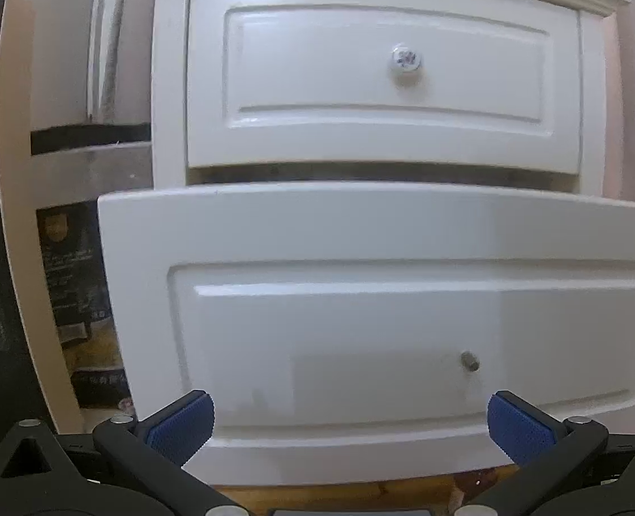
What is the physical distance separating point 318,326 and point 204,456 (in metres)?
0.116

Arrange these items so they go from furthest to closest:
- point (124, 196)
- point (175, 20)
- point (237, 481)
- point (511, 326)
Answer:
point (175, 20) > point (237, 481) > point (511, 326) > point (124, 196)

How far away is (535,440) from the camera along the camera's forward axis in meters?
0.098

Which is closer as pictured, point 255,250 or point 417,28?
point 255,250

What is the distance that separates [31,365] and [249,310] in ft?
0.997

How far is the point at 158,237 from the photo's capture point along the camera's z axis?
0.672ft

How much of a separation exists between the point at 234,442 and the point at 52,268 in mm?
420

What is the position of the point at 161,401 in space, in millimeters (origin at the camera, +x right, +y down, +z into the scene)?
(-94, 83, 230)

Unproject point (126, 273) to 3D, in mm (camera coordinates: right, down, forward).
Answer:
(-102, 7, 209)

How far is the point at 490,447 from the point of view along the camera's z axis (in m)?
0.244

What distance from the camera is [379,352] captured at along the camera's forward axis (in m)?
0.223

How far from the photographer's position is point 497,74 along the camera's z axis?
0.364 meters

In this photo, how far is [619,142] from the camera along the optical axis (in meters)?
0.792

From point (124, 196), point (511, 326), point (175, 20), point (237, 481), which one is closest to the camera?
point (124, 196)

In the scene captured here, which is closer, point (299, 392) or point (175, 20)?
point (299, 392)

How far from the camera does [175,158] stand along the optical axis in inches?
14.78

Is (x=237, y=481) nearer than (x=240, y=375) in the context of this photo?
No

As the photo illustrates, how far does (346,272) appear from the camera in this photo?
213mm

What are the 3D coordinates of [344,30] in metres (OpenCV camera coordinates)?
(0.021, -0.213, 0.354)

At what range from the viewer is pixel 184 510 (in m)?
0.060

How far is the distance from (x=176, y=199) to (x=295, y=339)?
95 millimetres

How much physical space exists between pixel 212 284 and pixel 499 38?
0.359 m

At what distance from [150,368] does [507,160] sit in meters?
0.365
